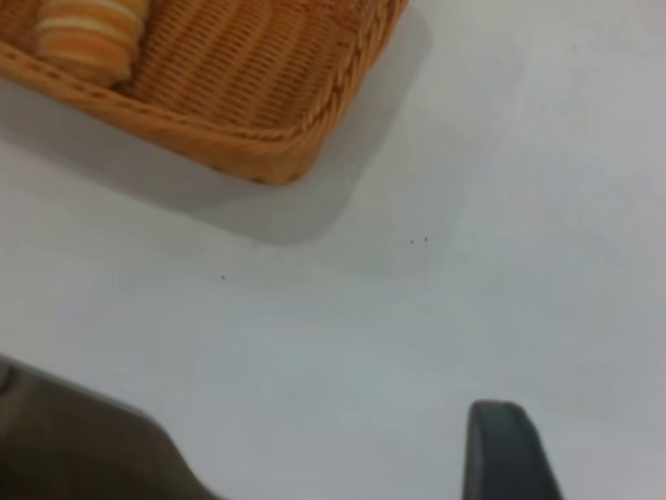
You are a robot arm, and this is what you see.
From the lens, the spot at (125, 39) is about 47.1 centimeters away.
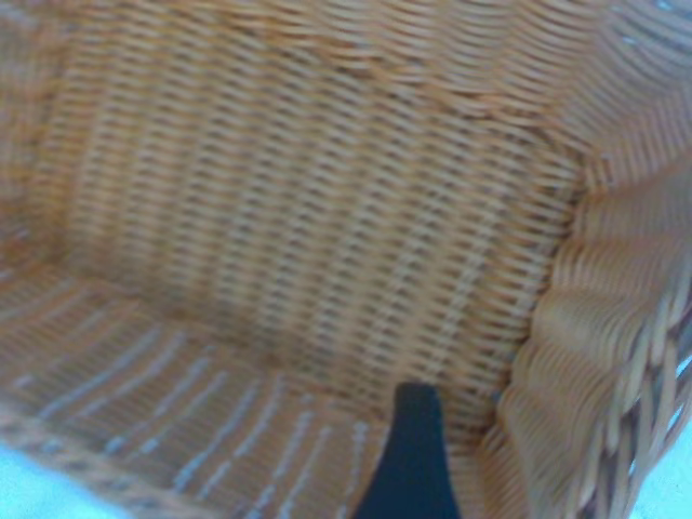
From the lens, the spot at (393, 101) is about 25.0 centimeters away.
